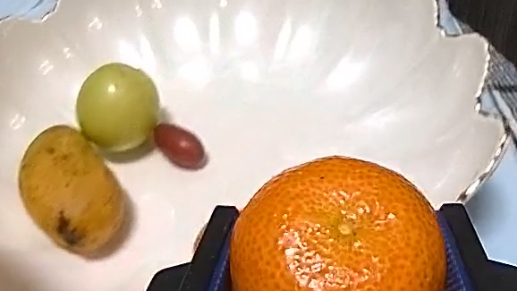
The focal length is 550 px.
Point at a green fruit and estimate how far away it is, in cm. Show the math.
Pixel: (117, 105)
Edges: (112, 62), (122, 155)
Apparent size = √((122 - 112)² + (155 - 62)²) = 94 px
True size ≈ 4.9 cm
Depth = focal length × true size / apparent size = 550 × 4.9 / 94 = 28.7 cm
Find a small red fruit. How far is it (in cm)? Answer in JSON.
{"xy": [180, 145], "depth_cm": 28.1}
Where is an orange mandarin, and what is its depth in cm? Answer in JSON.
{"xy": [336, 269], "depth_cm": 9.0}
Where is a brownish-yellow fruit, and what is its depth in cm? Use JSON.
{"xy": [71, 190], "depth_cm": 23.0}
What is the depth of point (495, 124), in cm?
22.8
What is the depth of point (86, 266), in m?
0.23
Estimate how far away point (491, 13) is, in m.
0.52
